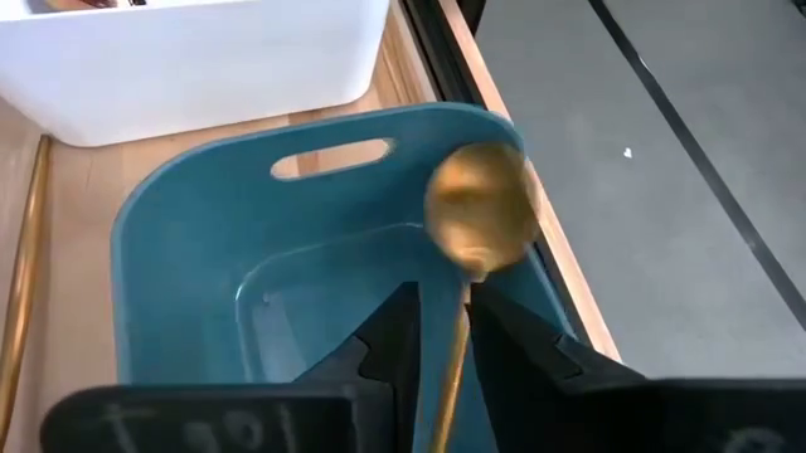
In which direction and by how much should the end effector translate sideways to align with the white bin located at x=121, y=74 (metres)?
Answer: left 0.14
How far does the teal bin located at x=261, y=259 sit from the gripper fingertips (metres)?
Answer: 0.11
What is the forward (approach-axis) distance from the jaw tips to the white bin located at x=121, y=74 (metres)?
Answer: 0.10
In the wrist cam view, is the white bin located at x=121, y=74 up or down from where the gripper points, and by how much (metres)?
Answer: up 0.06
